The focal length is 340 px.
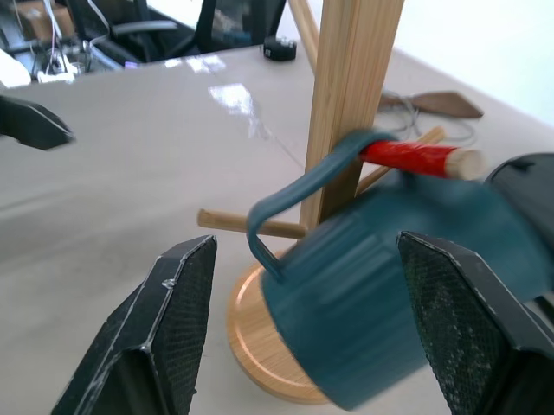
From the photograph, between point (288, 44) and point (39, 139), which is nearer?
point (39, 139)

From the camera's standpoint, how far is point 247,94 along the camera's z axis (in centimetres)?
54.2

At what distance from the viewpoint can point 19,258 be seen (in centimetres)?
30.0

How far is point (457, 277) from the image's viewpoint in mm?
71

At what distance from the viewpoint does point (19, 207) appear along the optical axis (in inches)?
13.57

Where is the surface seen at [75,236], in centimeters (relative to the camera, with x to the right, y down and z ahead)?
(-18.6, 2.8, 32.1)

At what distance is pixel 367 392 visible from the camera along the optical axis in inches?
5.44

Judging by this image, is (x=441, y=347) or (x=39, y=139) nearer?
(x=441, y=347)

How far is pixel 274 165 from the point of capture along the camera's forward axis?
415mm

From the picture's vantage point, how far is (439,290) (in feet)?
0.259

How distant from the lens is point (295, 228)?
195mm

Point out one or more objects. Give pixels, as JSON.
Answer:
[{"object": "mug", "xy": [389, 312]}]

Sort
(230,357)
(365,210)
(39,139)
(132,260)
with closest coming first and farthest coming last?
(365,210) → (39,139) → (230,357) → (132,260)

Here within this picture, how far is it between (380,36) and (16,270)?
330 millimetres

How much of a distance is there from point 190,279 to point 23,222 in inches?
13.24

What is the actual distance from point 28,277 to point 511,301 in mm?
340

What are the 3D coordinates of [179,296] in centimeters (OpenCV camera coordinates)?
(-2.0, 1.9, 7.2)

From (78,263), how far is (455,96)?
60.4cm
